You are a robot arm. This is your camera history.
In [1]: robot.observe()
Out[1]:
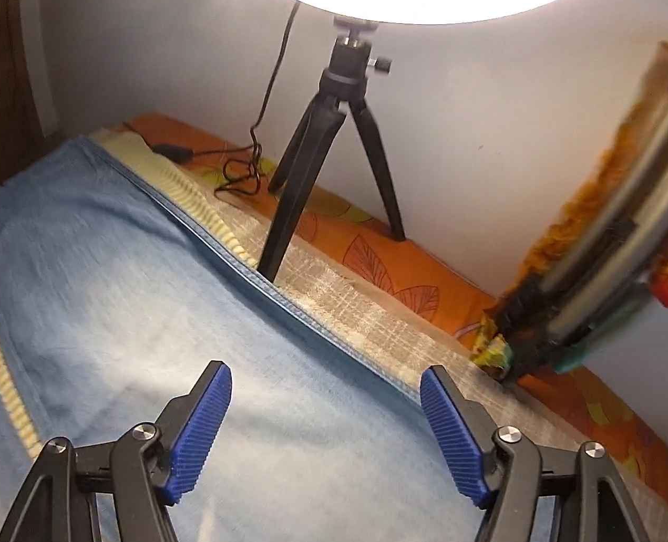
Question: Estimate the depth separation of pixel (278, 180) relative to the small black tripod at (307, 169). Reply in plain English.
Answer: Approximately 11.4 centimeters.

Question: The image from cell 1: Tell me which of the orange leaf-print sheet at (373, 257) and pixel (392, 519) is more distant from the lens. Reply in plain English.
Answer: The orange leaf-print sheet at (373, 257) is further away.

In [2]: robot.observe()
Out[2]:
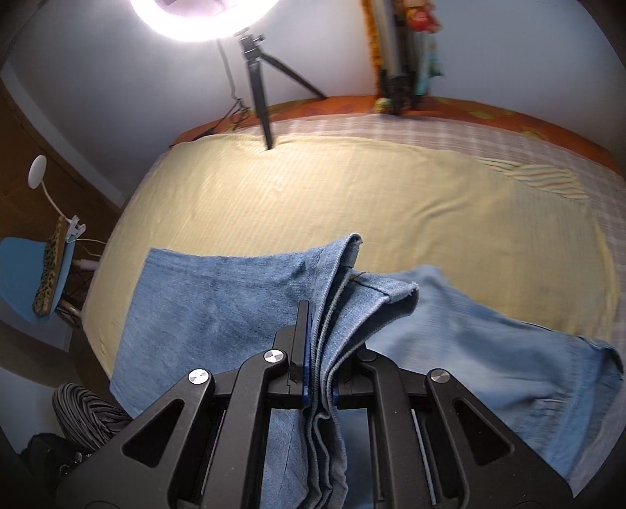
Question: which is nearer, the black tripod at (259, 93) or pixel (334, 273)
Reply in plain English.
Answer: Looks like pixel (334, 273).

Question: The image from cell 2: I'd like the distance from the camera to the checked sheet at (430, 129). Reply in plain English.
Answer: 30.3 centimeters from the camera.

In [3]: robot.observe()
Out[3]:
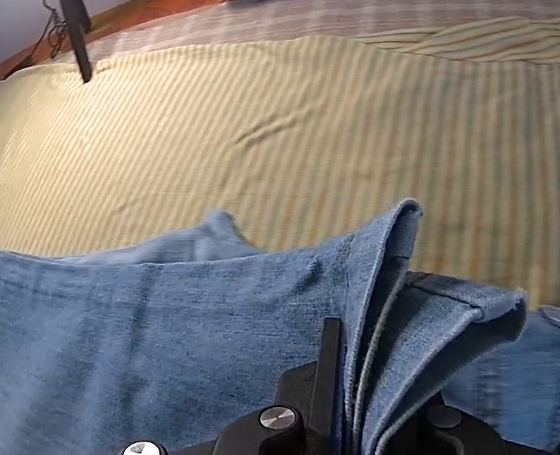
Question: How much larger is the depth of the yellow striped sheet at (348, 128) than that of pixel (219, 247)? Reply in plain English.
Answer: 4.4 centimeters.

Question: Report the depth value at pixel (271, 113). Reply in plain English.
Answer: I'd say 31.5 centimeters.

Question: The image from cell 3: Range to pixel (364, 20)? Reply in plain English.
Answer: Somewhere near 34.0 centimeters.

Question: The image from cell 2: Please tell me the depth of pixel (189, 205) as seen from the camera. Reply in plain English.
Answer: Pixel (189, 205) sits about 37.3 centimeters away.

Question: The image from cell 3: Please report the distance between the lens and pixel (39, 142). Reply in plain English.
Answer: The depth is 42.5 centimeters.

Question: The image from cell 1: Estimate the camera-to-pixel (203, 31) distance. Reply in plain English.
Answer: Its depth is about 31.4 centimeters.

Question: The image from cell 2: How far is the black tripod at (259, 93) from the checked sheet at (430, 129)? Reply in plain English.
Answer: Around 27.6 centimeters, point to point.

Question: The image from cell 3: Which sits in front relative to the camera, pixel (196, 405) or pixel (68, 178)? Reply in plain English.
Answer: Pixel (196, 405) is nearer the lens.

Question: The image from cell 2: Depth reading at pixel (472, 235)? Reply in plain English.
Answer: Looks like 21.4 centimeters.

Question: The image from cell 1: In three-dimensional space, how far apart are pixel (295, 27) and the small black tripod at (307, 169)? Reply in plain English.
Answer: Roughly 17.9 centimeters in a straight line.

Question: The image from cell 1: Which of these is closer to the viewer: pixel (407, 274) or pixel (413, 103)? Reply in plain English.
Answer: Pixel (413, 103) is nearer the lens.

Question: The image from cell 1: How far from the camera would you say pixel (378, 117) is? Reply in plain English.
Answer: Roughly 27.4 centimeters.

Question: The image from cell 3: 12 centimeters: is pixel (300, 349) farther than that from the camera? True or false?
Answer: true

